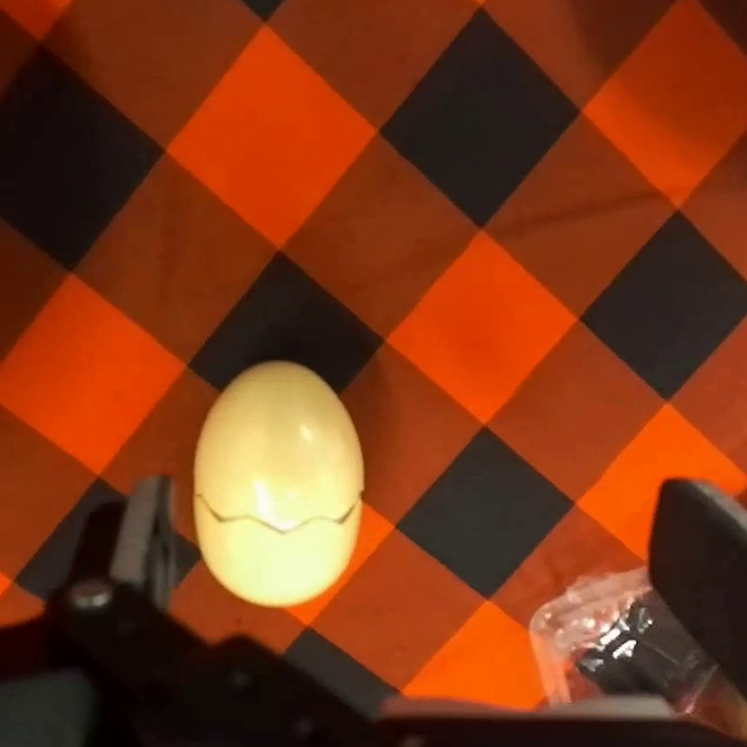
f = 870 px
Physically, the egg is about 6 centimetres in length.
From the image, the width of the egg is estimated at 4 centimetres.
The distance from the camera to the bench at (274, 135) is 23 centimetres.
